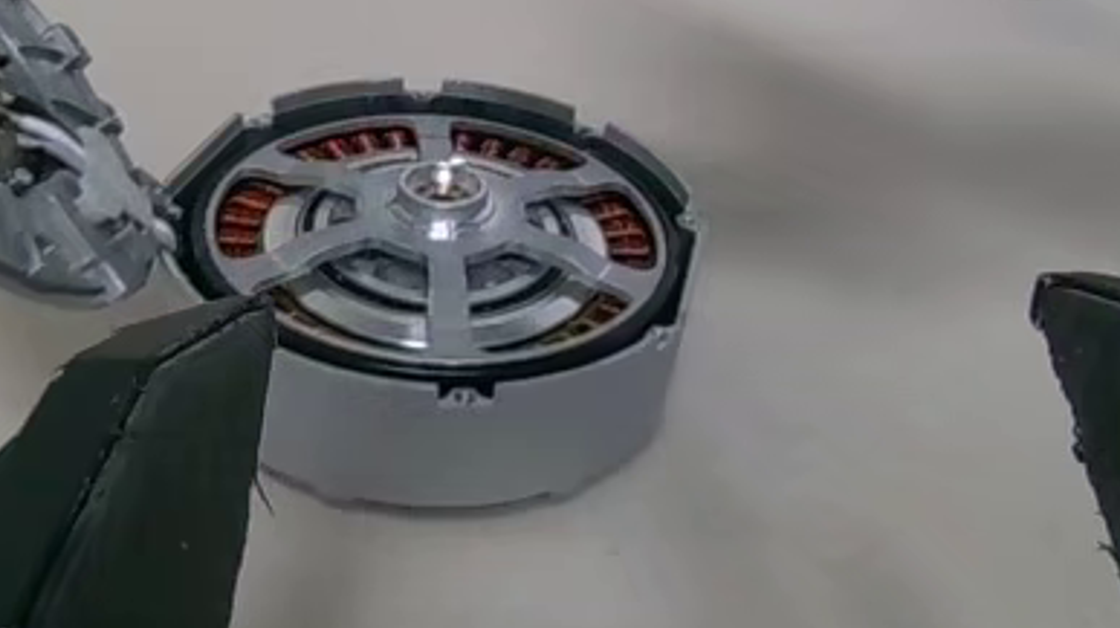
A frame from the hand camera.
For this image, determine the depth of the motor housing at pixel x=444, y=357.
Its depth is about 14.8 centimetres.

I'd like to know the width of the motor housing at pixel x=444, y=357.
Somewhere near 6.8 centimetres.

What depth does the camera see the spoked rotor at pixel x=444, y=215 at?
Looks like 16.8 centimetres.

